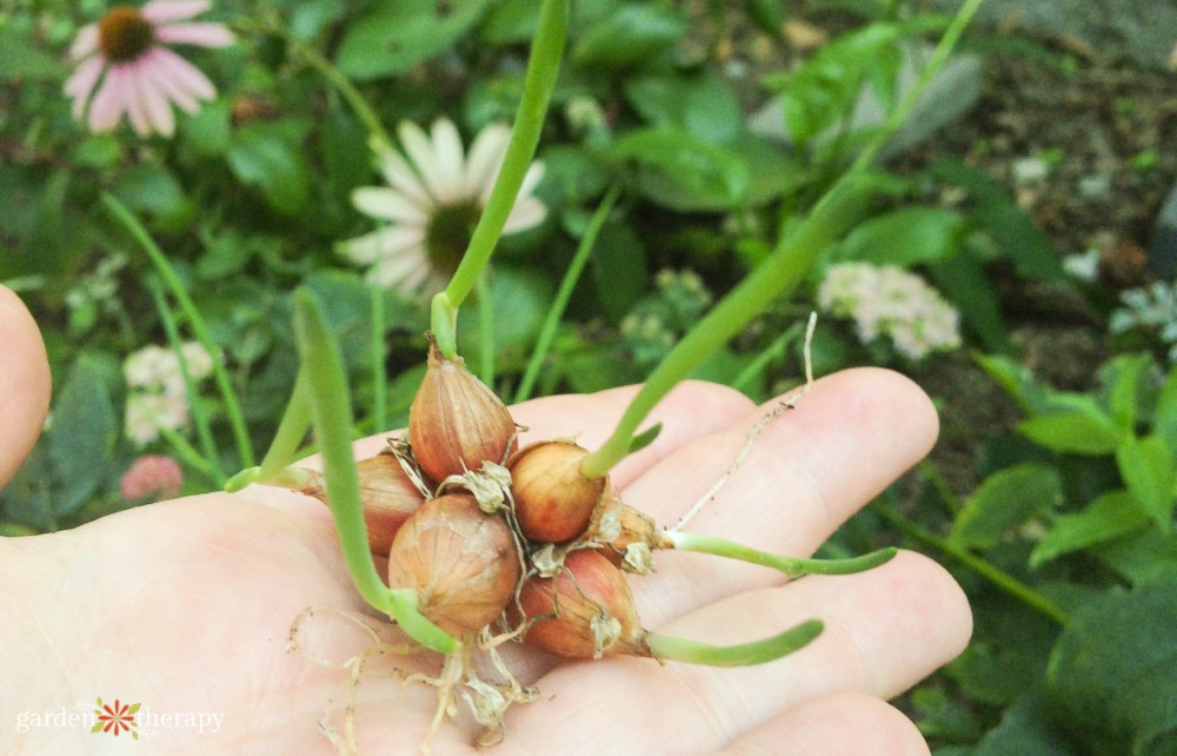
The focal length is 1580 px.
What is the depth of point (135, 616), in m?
0.224
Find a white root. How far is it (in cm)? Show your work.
Location: (758, 430)
Opposite edges: (673, 531), (815, 312)
Apparent size = sqrt((815 - 673)**2 + (531 - 312)**2) = 261 px
Real size ~ 4.3 cm
Distance from the camera = focal length * real size / apparent size = 1580 * 4.3 / 261 = 26.0 cm
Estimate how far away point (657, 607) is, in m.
0.243
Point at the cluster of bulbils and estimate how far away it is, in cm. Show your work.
Location: (523, 543)
Opposite edges: (306, 472), (763, 661)
Apparent size = sqrt((763 - 306)**2 + (661 - 472)**2) = 495 px
Real size ~ 6.9 cm
Distance from the camera = focal length * real size / apparent size = 1580 * 6.9 / 495 = 22.0 cm
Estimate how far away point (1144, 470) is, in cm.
25.9
